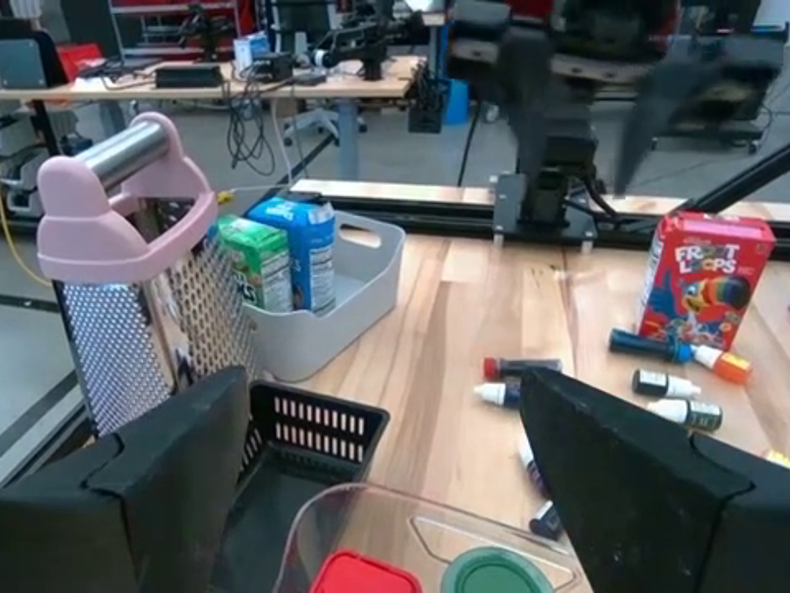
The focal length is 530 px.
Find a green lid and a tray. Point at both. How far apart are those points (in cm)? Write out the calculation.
Green lid: at (487, 569), depth ≈ 22.0 cm
Tray: at (315, 434), depth ≈ 40.6 cm
Difference in the image plane ≈ 8.1 cm
Depth difference = 40.6 - 22.0 = 18.6 cm
Straight-line distance = √(difference in the image plane² + depth difference²) = √(8.1² + 18.6²) = 20.3 cm
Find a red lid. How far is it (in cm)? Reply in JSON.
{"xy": [348, 565], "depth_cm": 24.8}
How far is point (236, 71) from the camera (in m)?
2.180
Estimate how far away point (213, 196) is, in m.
0.369
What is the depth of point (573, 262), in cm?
64.4
